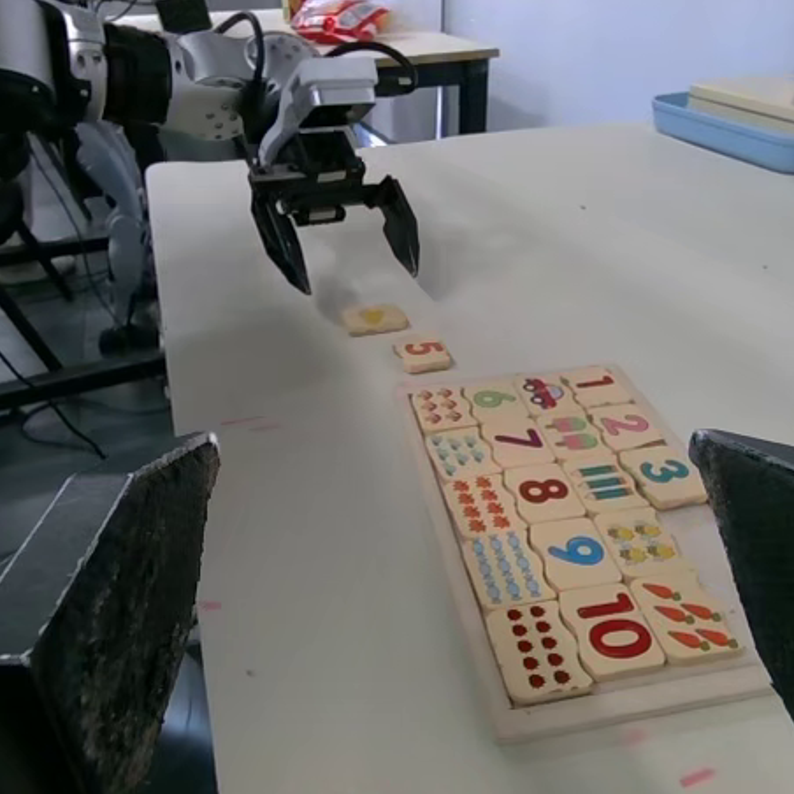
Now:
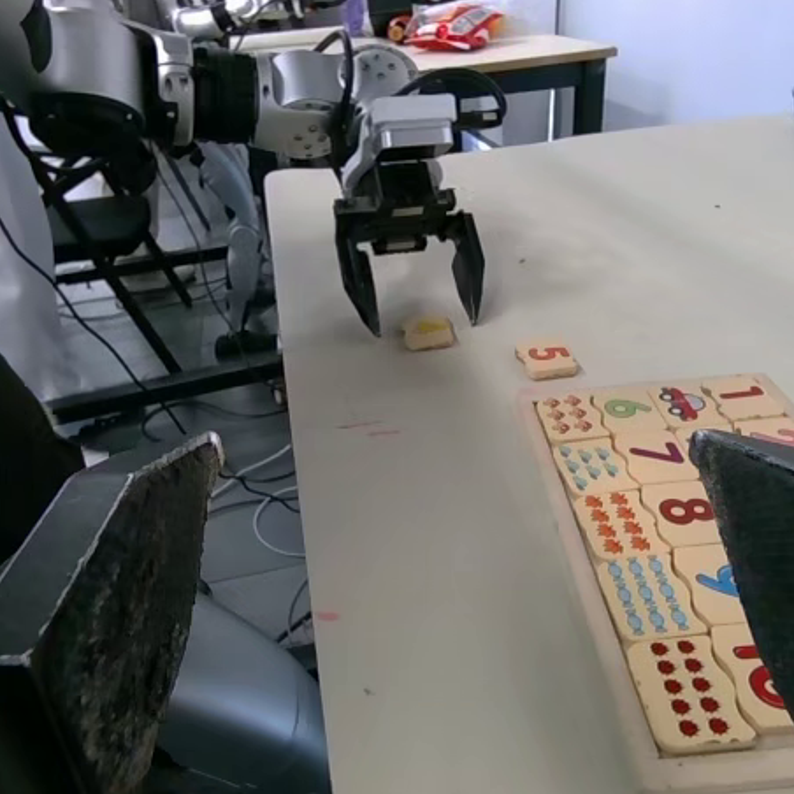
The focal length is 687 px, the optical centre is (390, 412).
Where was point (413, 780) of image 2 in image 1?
[293, 749]
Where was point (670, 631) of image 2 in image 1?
[524, 598]
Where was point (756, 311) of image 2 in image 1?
[611, 307]
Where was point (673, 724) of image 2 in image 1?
[524, 679]
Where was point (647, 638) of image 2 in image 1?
[504, 606]
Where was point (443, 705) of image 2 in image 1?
[321, 679]
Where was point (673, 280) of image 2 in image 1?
[540, 277]
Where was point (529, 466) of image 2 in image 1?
[404, 455]
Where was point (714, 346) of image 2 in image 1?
[573, 340]
